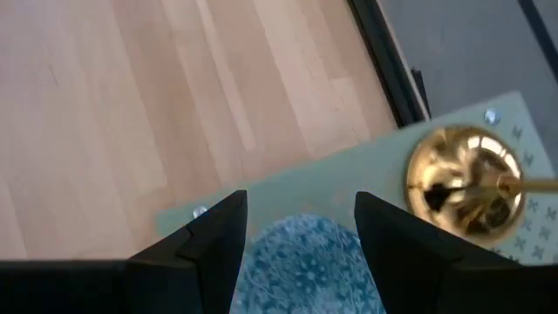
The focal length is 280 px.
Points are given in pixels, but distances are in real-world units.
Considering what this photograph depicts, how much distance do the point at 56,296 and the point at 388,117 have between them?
30.7 centimetres

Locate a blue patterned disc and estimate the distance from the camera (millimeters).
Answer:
(301,257), 105 millimeters

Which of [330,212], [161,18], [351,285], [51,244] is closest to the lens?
[351,285]

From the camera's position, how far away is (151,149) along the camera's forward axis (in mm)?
278

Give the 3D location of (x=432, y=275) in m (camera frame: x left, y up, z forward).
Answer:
(-0.034, -0.026, 0.062)

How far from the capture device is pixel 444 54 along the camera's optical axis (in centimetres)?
122.5

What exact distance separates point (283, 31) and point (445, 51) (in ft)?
3.999

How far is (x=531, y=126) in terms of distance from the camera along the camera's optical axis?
0.163 meters

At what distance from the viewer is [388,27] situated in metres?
0.293

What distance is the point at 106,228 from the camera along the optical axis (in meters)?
0.267

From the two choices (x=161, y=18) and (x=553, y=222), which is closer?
(x=553, y=222)

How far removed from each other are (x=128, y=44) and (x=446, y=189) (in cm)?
30.9

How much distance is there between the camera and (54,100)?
277 millimetres

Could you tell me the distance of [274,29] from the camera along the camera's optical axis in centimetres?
30.2

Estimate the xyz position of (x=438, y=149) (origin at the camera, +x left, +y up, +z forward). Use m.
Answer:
(-0.086, 0.003, 0.150)

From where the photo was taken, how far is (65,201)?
26.7 cm

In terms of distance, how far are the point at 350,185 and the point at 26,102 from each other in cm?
31.8

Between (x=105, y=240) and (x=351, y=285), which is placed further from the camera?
(x=105, y=240)
